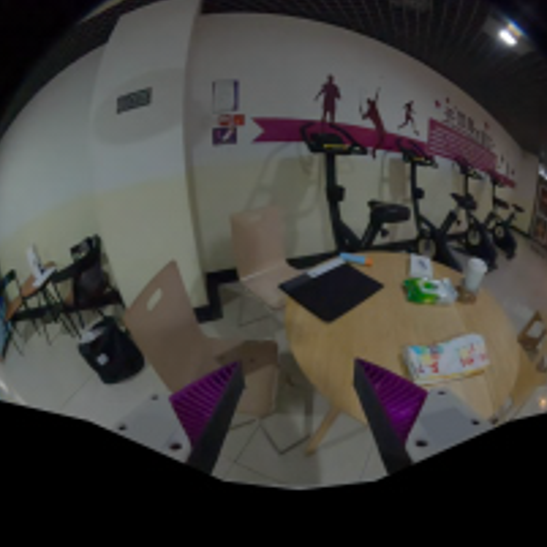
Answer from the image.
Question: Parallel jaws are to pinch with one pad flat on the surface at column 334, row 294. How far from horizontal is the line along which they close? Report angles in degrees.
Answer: 86°

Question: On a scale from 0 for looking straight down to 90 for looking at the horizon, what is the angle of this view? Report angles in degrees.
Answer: 59°

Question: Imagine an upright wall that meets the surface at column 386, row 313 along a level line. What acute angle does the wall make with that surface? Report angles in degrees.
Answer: 90°

